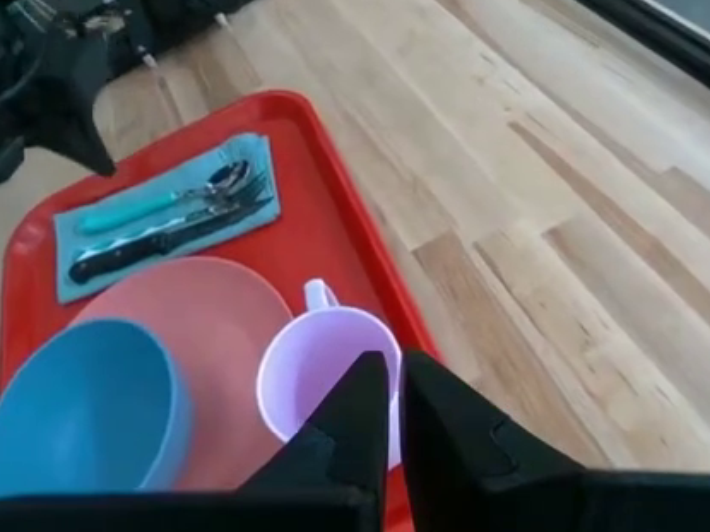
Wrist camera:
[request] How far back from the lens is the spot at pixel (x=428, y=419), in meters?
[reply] 0.076 meters
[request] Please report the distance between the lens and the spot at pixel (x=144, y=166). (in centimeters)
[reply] 58.4 centimeters
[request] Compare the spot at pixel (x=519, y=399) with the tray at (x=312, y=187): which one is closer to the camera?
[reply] the spot at pixel (x=519, y=399)
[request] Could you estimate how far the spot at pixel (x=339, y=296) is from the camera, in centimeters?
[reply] 44.1 centimeters
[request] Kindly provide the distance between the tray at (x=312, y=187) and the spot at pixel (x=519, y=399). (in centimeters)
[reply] 26.3 centimeters
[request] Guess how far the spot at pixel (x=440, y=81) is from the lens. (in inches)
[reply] 21.5 inches
